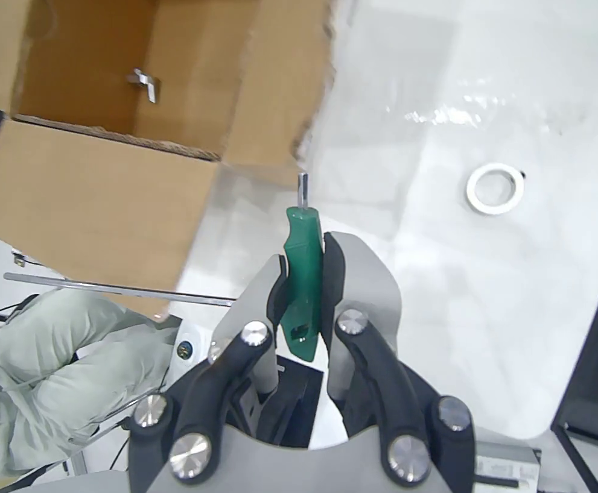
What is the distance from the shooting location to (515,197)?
10.30 inches

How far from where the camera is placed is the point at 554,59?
0.25 m

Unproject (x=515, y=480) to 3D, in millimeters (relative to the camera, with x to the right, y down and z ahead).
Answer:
(596, 648, 689)

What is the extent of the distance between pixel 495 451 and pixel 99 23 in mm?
1243

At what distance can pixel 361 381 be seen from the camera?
76mm

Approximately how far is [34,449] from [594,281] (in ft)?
3.61

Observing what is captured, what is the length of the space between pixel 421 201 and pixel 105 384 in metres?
0.85

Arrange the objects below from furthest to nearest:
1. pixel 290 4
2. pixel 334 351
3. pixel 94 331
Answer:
pixel 94 331 → pixel 290 4 → pixel 334 351

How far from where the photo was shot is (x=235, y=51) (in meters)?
0.38

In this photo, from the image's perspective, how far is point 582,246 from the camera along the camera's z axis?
0.817ft

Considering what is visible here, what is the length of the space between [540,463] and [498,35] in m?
1.10

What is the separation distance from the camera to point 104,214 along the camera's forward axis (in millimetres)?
240

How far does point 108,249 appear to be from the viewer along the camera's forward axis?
0.23 metres

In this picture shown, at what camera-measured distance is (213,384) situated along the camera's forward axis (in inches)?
2.84

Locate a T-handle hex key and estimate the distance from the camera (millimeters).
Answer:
(302, 276), 119 millimeters

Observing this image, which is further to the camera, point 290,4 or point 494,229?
point 494,229

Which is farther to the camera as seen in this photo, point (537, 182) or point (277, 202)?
point (277, 202)

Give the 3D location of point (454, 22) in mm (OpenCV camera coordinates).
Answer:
(158, -230, 284)
